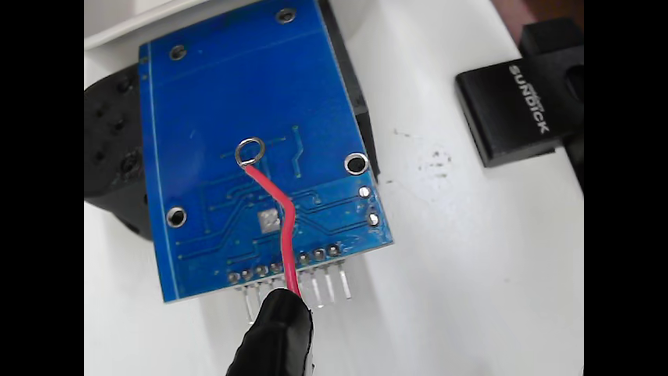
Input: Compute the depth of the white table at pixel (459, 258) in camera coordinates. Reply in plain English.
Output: Along the camera's viewing axis, the white table at pixel (459, 258) is 0.255m out.
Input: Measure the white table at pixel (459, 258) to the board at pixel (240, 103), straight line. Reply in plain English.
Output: The real-world distance between the white table at pixel (459, 258) and the board at pixel (240, 103) is approximately 0.126m.
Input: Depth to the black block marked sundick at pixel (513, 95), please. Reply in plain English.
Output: The black block marked sundick at pixel (513, 95) lies at roughly 0.272m from the camera.
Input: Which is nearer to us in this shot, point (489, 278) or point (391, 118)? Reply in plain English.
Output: In the comparison between point (489, 278) and point (391, 118), the closer to the camera is point (489, 278).
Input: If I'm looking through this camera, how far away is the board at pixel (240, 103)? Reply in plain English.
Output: The distance between the lens and the board at pixel (240, 103) is 0.215m.
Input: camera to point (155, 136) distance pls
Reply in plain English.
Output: In this image, the depth of point (155, 136) is roughly 0.214m.
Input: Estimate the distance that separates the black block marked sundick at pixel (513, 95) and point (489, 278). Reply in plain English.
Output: A straight line from the black block marked sundick at pixel (513, 95) to point (489, 278) would be 0.098m long.
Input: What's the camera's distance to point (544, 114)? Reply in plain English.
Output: In camera coordinates, point (544, 114) has a depth of 0.266m.
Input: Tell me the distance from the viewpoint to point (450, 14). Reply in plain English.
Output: Measured from the camera, point (450, 14) is 0.314m away.
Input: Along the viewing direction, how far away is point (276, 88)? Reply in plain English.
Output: Looking through the camera, point (276, 88) is about 0.215m away.
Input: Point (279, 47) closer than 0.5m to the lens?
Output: Yep.
